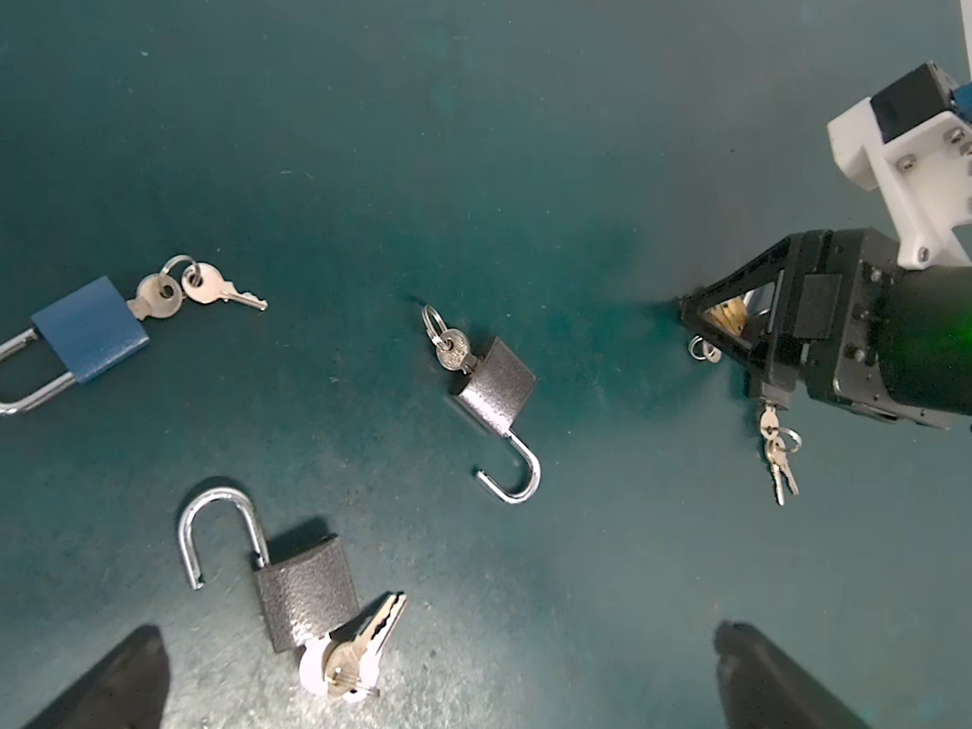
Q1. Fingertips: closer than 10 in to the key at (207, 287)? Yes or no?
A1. yes

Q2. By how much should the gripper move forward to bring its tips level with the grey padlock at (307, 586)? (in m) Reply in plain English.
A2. Projected onto the approach axis, the distance from the fingertips to the grey padlock at (307, 586) comes to 0.080 m.

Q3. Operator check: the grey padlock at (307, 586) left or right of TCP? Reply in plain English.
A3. To bring the tool in line with the grey padlock at (307, 586), nudge it left.

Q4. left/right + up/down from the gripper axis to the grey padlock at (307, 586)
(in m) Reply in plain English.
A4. In the gripper's frame, pointing the fingers straight at the grey padlock at (307, 586) calls for a shift of 0.045 m left and 0.072 m down.

